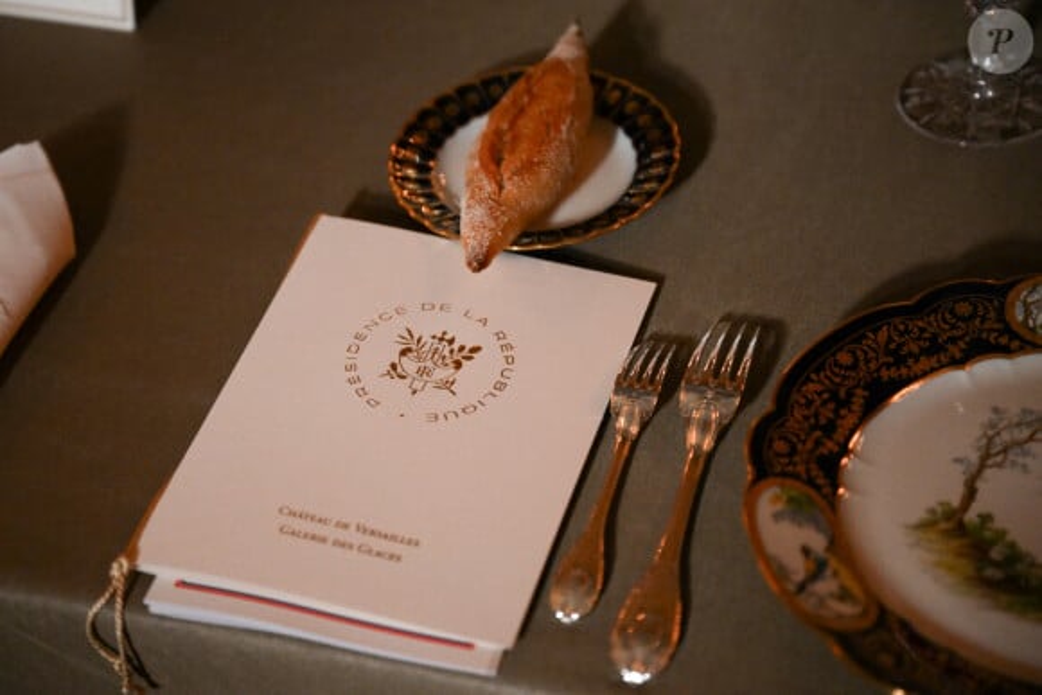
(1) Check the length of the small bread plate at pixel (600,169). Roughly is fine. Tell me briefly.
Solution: Looks like 15 cm.
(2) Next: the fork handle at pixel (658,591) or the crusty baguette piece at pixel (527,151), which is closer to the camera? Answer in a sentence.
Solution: The fork handle is the nearer one.
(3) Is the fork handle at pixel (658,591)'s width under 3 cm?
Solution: Yes
